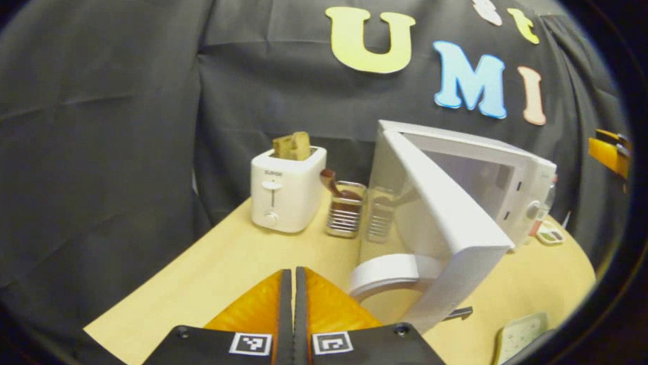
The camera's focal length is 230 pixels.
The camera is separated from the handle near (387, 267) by 0.133m.
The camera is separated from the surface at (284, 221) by 0.481m.
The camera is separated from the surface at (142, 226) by 0.561m.
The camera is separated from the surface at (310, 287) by 0.117m.
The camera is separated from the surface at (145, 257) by 0.566m.
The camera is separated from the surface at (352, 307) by 0.096m.
